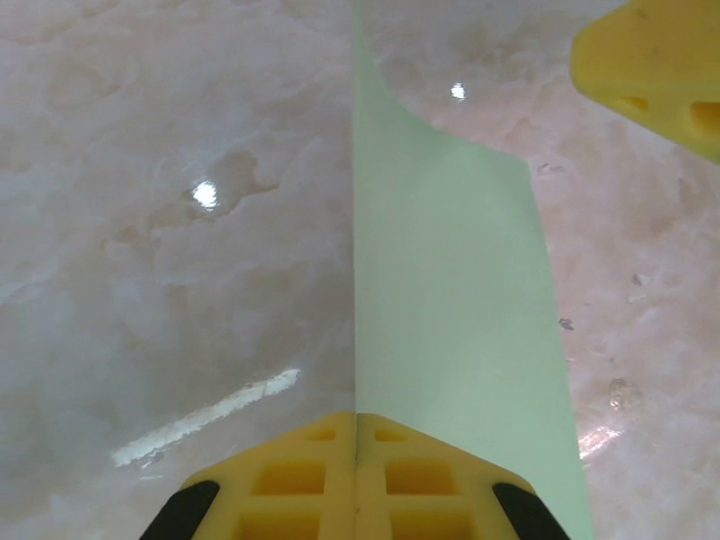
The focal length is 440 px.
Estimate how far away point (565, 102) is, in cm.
23.4
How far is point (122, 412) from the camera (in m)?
0.194
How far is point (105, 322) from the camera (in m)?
0.200
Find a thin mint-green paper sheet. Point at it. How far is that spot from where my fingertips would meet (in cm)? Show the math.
Where the fingertips would meet: at (356, 435), depth ≈ 9.4 cm
Thin mint-green paper sheet: at (461, 359), depth ≈ 20.4 cm
Ahead = object depth − fingertip depth = 20.4 − 9.4 = 11.0 cm
Right of the fingertips ≈ 4.9 cm
Down from the fingertips ≈ 0.5 cm
Distance = √(ahead² + right² + down²) = √(11.0² + 4.9² + 0.5²) = 12.1 cm
